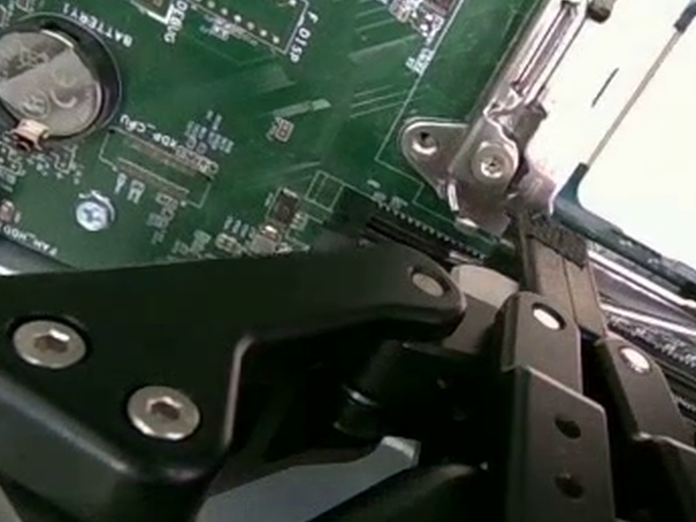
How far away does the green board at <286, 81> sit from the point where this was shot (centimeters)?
15.6 centimeters
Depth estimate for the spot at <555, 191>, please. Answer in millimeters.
150 millimeters
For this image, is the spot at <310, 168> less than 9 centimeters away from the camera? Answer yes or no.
no
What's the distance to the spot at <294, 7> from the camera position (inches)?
5.9 inches
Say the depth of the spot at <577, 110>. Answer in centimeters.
14.2 centimeters
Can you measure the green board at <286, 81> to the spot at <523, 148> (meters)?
0.046 meters
